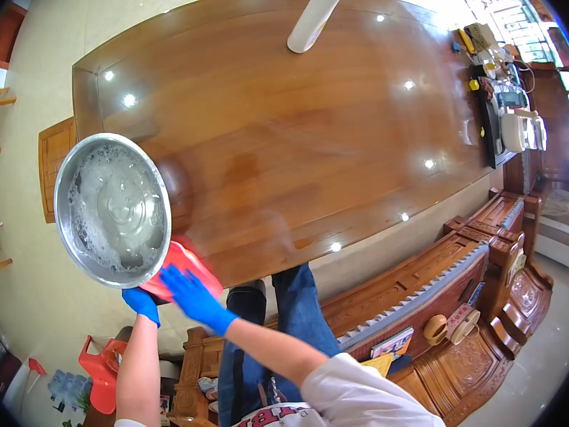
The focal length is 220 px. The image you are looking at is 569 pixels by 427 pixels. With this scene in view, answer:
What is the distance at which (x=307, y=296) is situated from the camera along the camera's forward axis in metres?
0.66

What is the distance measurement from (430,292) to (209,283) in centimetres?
92.0

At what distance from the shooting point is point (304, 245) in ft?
1.58

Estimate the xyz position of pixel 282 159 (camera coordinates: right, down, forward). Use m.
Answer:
(-0.004, -0.110, 0.435)

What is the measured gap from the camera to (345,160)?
47.6cm

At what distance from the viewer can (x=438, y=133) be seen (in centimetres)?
217.0

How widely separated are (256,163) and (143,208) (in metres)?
0.25

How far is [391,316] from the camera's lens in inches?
30.06

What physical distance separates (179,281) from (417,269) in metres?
1.12

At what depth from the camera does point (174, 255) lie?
412 millimetres

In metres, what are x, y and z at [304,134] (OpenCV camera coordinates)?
(0.043, -0.164, 0.434)

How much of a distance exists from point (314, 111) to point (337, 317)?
874mm

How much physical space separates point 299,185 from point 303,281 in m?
0.39

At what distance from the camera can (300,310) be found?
23.19 inches

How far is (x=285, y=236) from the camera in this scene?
471 mm

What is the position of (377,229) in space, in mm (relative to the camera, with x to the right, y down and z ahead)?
(234, 40, 517)

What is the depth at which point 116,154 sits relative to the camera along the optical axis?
0.30 metres
